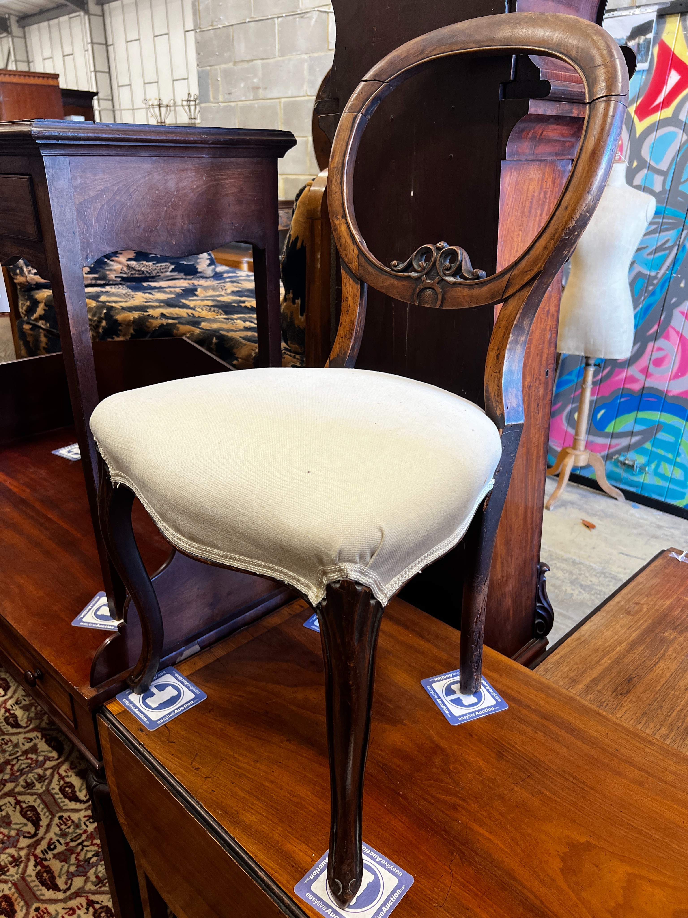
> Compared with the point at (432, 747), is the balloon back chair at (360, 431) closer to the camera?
yep
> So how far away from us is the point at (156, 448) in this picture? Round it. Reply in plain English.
Close to 0.84 m.
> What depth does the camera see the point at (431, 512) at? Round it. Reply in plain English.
0.78 m.
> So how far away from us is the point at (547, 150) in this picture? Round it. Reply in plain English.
Estimated at 1.07 m.
